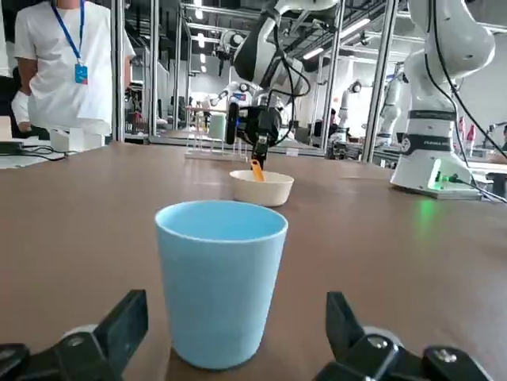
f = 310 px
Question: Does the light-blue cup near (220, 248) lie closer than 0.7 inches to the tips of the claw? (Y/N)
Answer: N

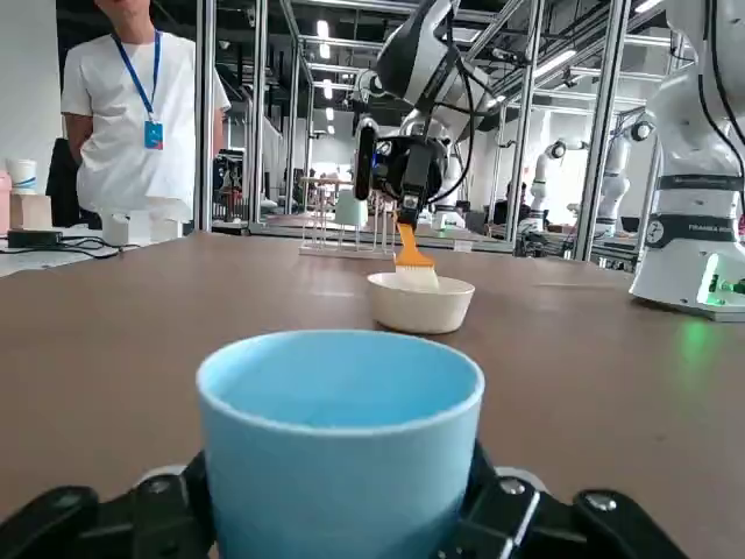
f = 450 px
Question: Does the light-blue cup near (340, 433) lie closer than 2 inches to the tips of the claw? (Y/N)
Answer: N

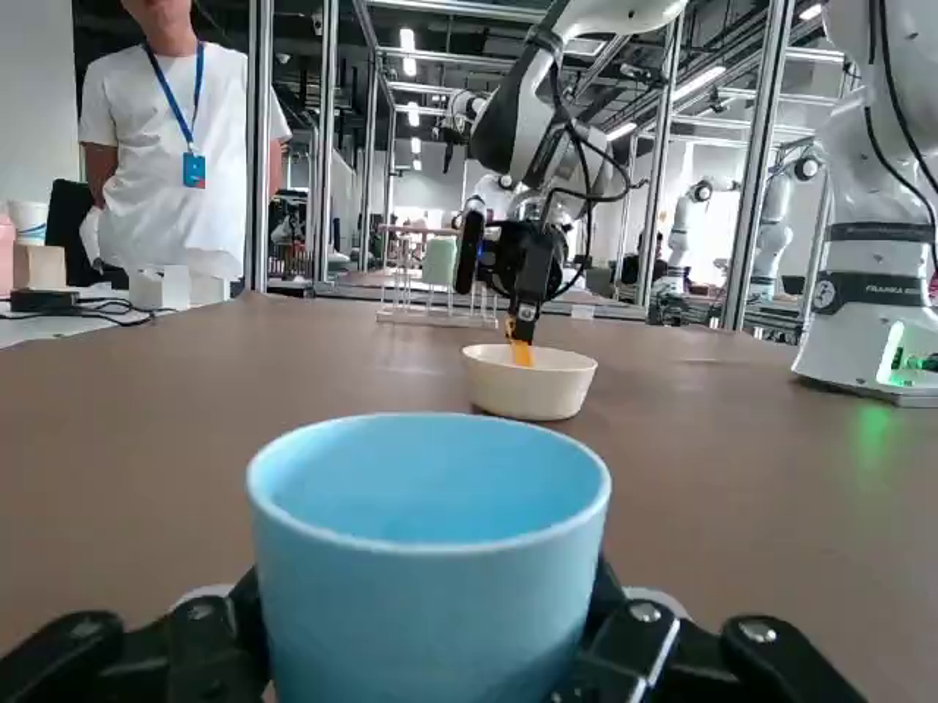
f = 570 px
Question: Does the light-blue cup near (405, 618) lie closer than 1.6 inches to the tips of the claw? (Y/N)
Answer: N

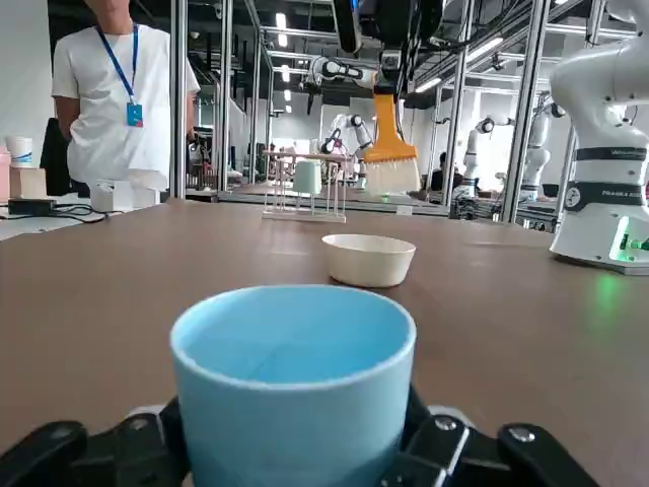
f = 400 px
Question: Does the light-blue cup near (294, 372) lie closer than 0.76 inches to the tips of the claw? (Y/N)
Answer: Y

